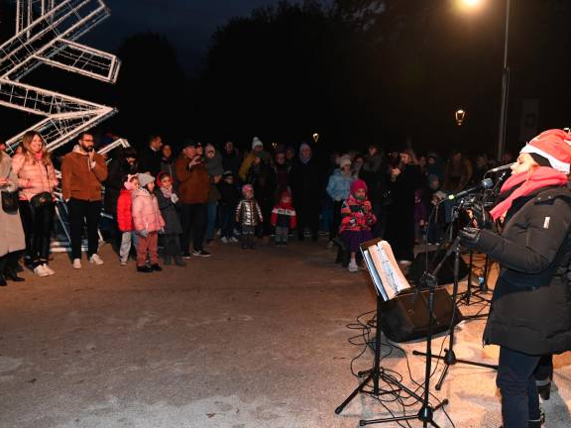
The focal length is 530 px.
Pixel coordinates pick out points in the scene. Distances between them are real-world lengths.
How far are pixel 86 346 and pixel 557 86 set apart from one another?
76.1 ft

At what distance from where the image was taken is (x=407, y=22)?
2593 centimetres

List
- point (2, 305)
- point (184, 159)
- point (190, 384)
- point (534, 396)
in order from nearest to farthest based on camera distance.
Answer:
point (534, 396) → point (190, 384) → point (2, 305) → point (184, 159)

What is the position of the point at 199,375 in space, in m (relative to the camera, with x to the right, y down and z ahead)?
(-0.76, 1.43, 4.71)

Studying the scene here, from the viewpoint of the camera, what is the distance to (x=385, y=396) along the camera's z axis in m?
4.39

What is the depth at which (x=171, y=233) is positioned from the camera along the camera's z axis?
888 centimetres

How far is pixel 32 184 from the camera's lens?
779 centimetres

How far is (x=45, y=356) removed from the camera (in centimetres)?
509

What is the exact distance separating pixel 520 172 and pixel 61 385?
3.94m

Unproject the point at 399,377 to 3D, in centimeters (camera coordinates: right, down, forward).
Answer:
(102, 146, 476)

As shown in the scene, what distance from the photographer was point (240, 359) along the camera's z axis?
508 centimetres

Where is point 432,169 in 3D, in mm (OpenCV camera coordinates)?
(3693, -1105, 13376)

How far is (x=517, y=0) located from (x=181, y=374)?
878 inches

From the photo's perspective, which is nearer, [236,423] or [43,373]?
[236,423]

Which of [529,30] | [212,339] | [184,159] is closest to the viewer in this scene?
[212,339]

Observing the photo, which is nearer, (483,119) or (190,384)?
(190,384)

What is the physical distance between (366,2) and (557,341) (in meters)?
28.5

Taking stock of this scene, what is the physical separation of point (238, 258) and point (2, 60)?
5.84m

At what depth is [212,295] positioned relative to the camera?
7.20m

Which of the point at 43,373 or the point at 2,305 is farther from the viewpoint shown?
the point at 2,305

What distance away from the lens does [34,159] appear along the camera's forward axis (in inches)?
312

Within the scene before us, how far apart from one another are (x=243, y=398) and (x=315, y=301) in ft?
9.23

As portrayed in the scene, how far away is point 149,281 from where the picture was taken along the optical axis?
7.86m
